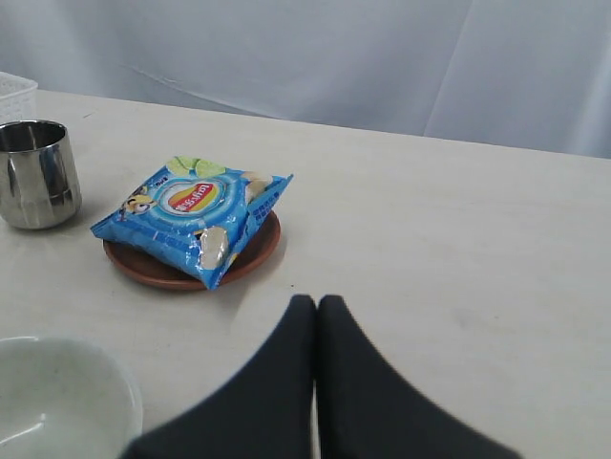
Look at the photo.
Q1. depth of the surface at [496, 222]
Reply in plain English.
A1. About 20.3 inches.

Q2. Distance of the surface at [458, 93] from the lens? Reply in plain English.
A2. Estimated at 33.7 inches.

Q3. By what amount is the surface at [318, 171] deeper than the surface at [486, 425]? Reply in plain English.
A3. About 11.1 inches further away.

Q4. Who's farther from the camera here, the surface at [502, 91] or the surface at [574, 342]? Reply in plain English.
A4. The surface at [502, 91] sits farther back.

